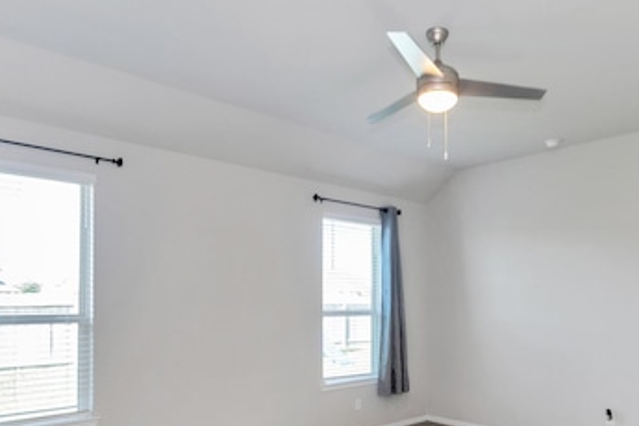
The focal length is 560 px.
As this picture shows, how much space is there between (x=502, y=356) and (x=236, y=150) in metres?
3.37

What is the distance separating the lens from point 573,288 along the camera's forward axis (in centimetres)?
508

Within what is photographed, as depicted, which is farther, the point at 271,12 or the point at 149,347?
the point at 149,347

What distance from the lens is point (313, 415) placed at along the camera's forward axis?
17.5 feet

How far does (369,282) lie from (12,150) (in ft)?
11.3

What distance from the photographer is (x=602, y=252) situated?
489 centimetres

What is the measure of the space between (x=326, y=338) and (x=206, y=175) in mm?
2004

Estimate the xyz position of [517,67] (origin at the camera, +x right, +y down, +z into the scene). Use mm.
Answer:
(1270, -913, 3561)

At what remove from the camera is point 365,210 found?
6.05 meters

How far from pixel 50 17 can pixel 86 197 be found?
1449 millimetres

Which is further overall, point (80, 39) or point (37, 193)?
point (37, 193)

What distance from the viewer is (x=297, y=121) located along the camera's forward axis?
482 cm

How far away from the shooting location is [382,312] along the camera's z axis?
19.7 feet

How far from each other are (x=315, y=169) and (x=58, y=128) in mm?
2144

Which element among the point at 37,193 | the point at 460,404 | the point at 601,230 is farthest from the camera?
the point at 460,404

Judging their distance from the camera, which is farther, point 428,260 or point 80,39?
point 428,260

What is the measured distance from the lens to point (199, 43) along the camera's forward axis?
3.49m

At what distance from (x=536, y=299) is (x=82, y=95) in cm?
427

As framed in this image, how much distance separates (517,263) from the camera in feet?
18.4

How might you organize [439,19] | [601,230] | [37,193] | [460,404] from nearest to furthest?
[439,19] < [37,193] < [601,230] < [460,404]

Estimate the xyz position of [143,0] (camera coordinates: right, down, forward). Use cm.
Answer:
(-84, -102, 305)

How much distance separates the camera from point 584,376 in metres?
4.86

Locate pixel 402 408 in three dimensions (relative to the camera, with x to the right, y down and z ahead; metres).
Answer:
(0.95, 2.23, 6.08)
